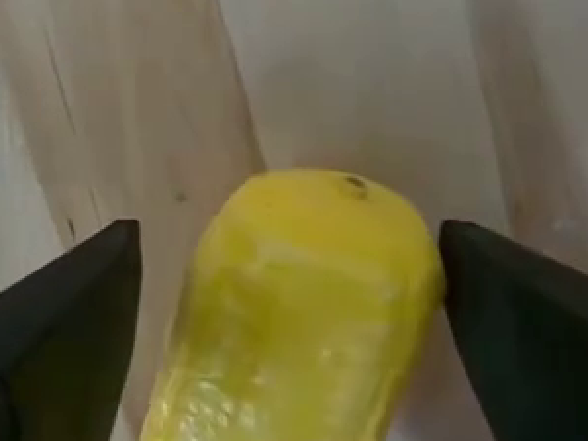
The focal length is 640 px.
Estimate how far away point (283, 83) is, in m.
0.120
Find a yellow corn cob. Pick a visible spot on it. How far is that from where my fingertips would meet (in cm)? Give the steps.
Where the fingertips would meet: at (293, 246), depth ≈ 11.0 cm
Yellow corn cob: at (314, 279), depth ≈ 9.1 cm
Forward = object depth − fingertip depth = 9.1 − 11.0 = -1.9 cm
Right of the fingertips ≈ 0.1 cm
Down from the fingertips ≈ 0.1 cm
Distance = √(forward² + right² + down²) = √((-1.9)² + 0.1² + 0.1²) = 1.9 cm
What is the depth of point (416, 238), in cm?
9.7
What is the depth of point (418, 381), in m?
0.134
